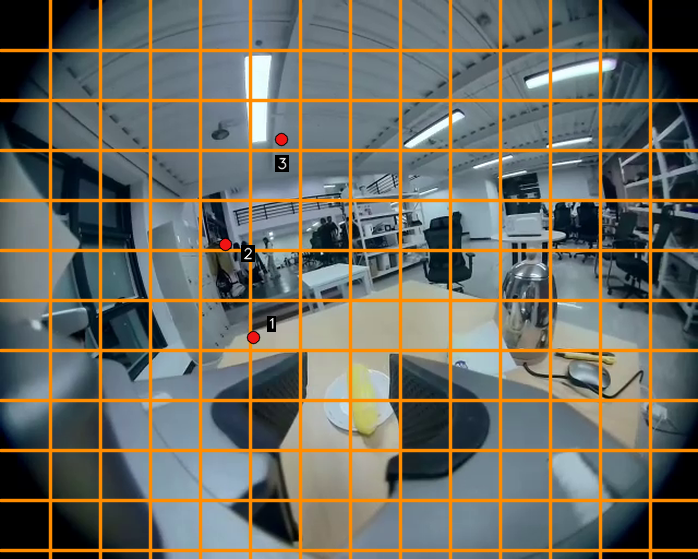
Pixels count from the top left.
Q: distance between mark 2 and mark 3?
244.6 cm.
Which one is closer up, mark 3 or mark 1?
Mark 1.
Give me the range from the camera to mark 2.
307.1 cm.
